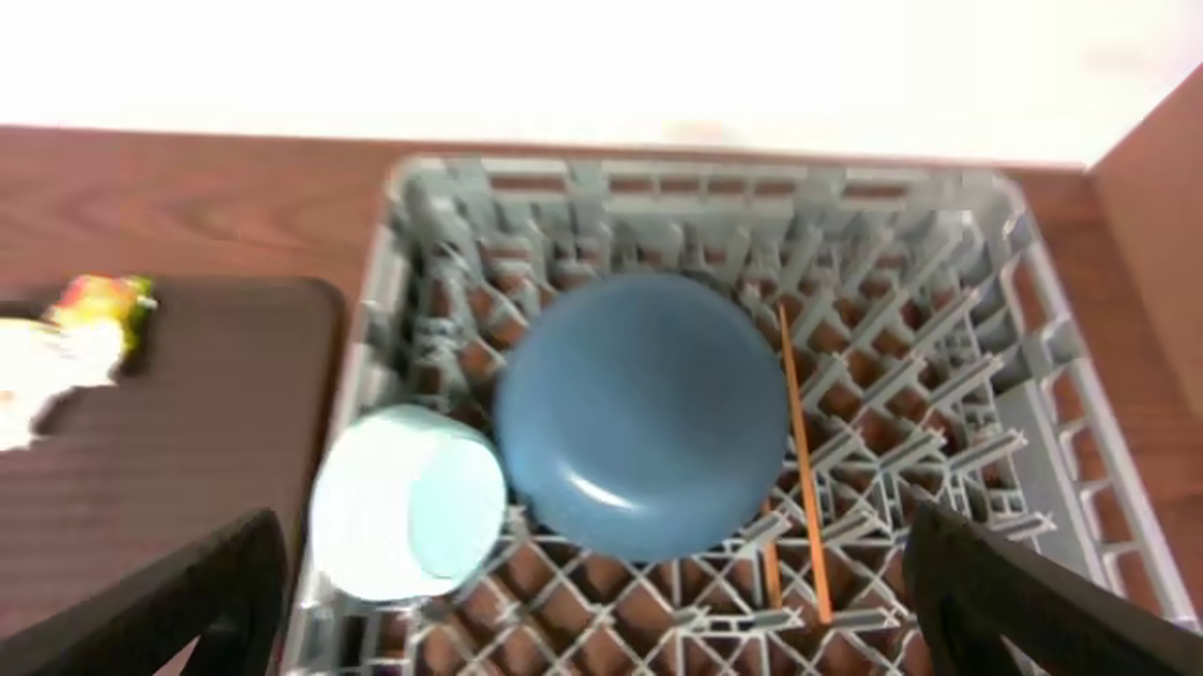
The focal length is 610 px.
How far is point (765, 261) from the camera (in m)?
0.534
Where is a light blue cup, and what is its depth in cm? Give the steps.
Position in the image: (406, 509)
Edge pixels: (312, 503), (504, 503)
Apparent span = 504 − 312 = 192 px
True span ≈ 11.2 cm
Distance = focal length × true span ÷ apparent span = 610 × 11.2 ÷ 192 = 35.6 cm
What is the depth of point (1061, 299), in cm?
42.3
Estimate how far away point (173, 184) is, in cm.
58.6
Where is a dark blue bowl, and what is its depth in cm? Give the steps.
Position in the image: (641, 414)
Edge pixels: (519, 345), (767, 487)
Apparent span = √((767 − 519)² + (487 − 345)²) = 286 px
True span ≈ 17.9 cm
Distance = focal length × true span ÷ apparent span = 610 × 17.9 ÷ 286 = 38.2 cm
